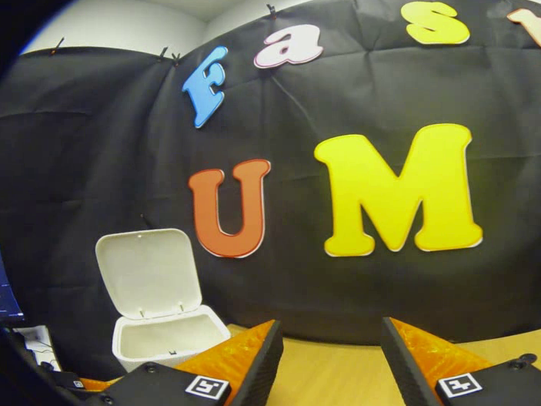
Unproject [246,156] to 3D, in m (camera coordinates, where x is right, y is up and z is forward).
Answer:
(-0.073, 0.153, 0.705)

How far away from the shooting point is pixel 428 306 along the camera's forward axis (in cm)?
44.4

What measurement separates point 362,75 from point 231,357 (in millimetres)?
696

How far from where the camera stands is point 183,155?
87.7cm

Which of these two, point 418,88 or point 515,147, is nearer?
point 515,147

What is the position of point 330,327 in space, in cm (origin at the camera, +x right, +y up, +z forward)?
(14.9, -39.7, 59.4)

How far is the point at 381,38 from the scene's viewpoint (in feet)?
1.70

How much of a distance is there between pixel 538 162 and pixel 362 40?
61.3 centimetres

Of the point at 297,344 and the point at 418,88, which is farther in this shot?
the point at 297,344

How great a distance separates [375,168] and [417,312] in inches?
16.20

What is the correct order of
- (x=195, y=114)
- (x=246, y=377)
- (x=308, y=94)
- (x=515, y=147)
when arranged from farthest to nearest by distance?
1. (x=195, y=114)
2. (x=308, y=94)
3. (x=515, y=147)
4. (x=246, y=377)

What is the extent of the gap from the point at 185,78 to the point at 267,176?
2.469 feet

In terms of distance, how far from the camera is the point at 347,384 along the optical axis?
17.15 inches

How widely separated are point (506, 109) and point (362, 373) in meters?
0.86

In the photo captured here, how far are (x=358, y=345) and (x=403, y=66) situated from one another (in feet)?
3.05

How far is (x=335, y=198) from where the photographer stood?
55.3cm

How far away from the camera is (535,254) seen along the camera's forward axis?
0.29m

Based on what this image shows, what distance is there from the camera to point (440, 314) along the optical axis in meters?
0.43

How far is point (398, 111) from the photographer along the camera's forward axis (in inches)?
19.22

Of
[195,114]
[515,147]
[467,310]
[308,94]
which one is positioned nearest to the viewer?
[515,147]

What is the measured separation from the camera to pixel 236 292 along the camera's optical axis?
732 mm

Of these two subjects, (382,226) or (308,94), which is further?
(308,94)

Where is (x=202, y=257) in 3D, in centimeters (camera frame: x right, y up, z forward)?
(-24.1, -20.3, 80.1)
